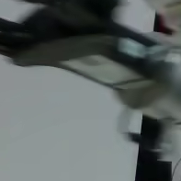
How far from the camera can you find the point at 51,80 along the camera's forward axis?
0.80 metres

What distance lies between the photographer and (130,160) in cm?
78.3

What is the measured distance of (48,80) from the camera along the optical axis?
0.80 metres

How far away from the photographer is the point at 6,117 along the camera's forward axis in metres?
0.80

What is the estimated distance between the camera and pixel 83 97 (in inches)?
31.11

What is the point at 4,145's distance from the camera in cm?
80.1

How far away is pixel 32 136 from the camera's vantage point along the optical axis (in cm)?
79.7

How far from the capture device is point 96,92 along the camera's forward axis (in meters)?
0.79
